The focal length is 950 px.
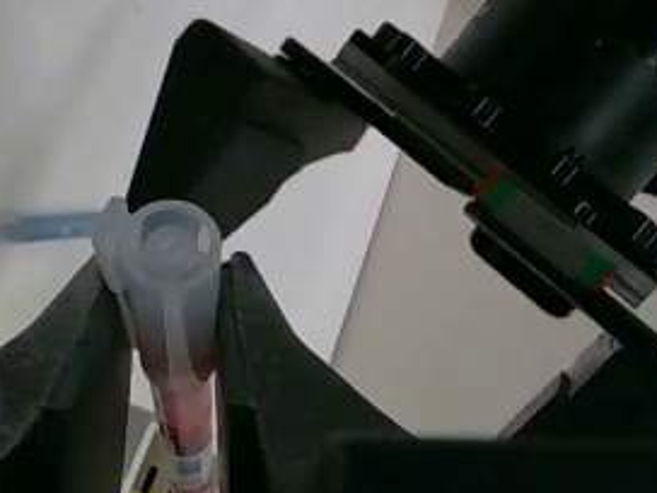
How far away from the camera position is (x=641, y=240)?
0.645 ft

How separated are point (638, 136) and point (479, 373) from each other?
57.8 centimetres

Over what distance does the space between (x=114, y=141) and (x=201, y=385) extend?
13.22 inches

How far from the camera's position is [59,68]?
0.408m

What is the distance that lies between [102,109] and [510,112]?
0.919 ft

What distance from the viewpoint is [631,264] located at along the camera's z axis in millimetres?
196

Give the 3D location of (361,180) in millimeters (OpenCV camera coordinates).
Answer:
(25, -56, 792)

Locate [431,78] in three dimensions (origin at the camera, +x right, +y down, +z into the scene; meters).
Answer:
(0.022, -0.036, 0.204)

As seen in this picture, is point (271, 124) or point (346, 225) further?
point (346, 225)

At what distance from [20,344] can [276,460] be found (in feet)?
0.136

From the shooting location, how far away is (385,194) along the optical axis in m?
0.855

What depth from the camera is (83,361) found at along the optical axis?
0.316 ft

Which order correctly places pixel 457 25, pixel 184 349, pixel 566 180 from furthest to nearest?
1. pixel 457 25
2. pixel 566 180
3. pixel 184 349

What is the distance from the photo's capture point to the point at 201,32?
0.681ft

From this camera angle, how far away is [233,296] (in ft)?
0.396

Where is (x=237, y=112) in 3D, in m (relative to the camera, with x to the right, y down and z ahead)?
(-0.020, -0.029, 0.206)

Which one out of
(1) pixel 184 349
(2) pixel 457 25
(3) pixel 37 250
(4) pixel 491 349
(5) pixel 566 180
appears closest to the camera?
(1) pixel 184 349

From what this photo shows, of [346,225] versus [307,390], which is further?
[346,225]

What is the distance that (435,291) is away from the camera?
81.1cm

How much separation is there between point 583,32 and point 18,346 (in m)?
0.152

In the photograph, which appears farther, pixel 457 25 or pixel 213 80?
pixel 457 25

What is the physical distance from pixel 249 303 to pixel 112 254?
0.020 metres

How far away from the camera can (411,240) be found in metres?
0.832
